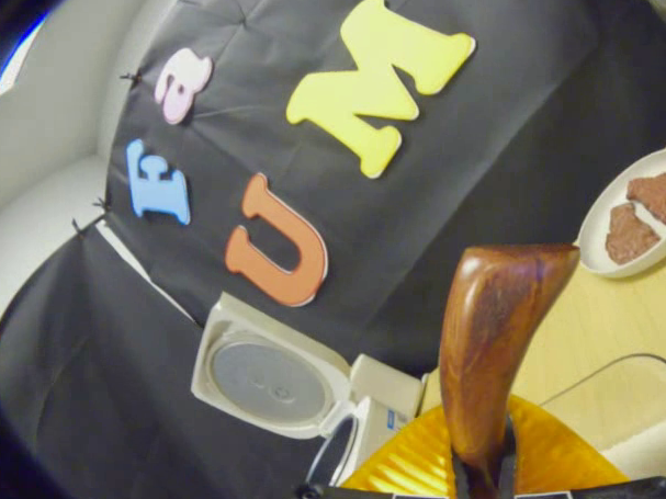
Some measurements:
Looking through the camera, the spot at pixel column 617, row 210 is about 379 mm away.
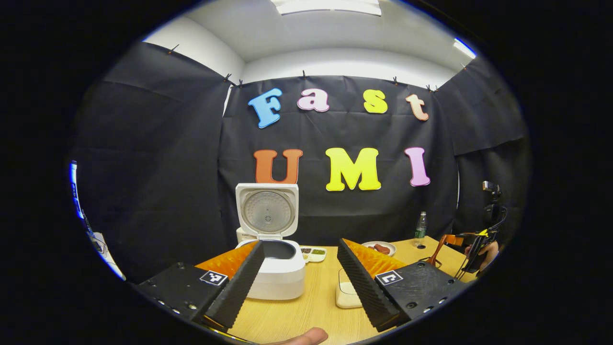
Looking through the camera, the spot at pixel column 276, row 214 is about 540 mm away.
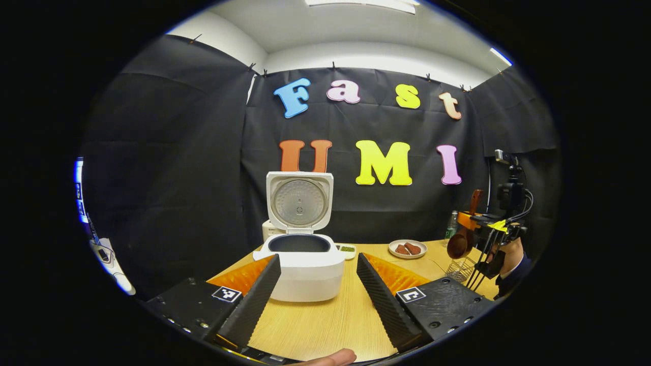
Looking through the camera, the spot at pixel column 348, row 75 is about 878 mm away.
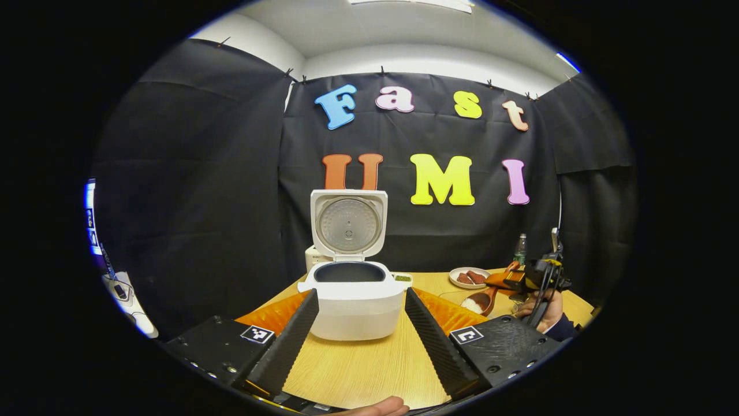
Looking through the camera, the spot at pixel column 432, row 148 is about 850 mm away.
